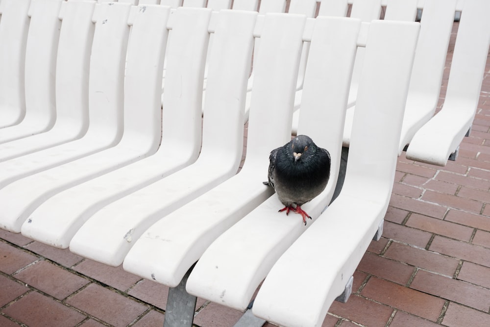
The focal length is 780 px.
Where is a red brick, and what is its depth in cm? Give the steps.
Position in the image: (403, 298)
Edge pixels: (365, 287), (440, 310)
Size in the image = √((440 - 365)² + (310 - 287)²) = 78 px
True size ≈ 20.8 cm
Distance from the camera = focal length · true size / size in the image = 780 · 20.8 / 78 = 208.0 cm
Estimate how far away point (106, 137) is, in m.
2.013
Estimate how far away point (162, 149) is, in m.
1.925
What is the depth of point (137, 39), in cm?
194.9
